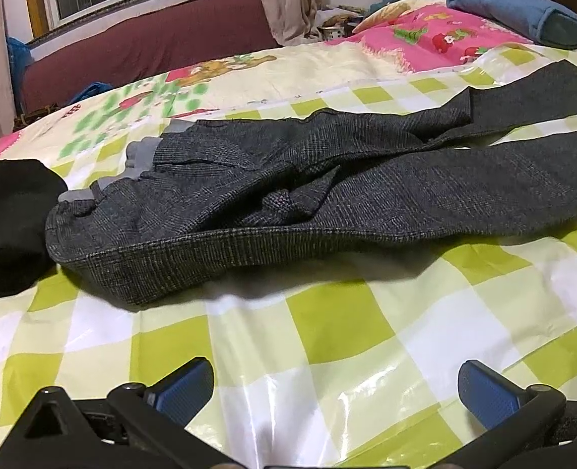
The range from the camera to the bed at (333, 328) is 0.211 metres.
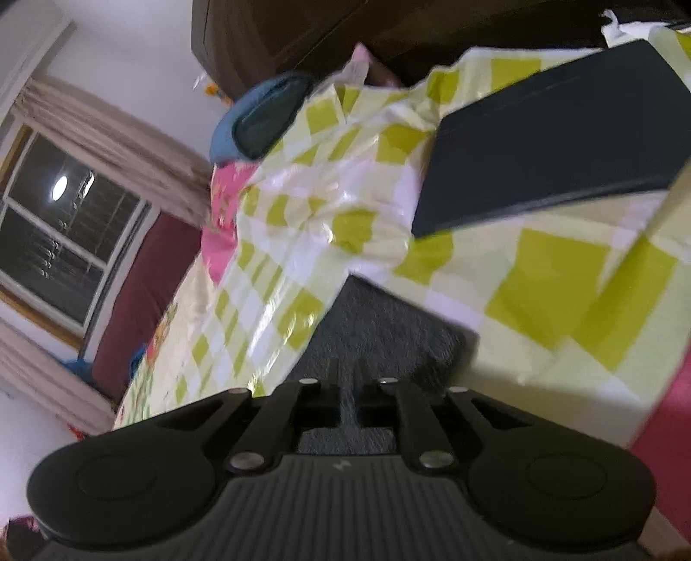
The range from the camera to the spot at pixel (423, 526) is 0.039 metres.
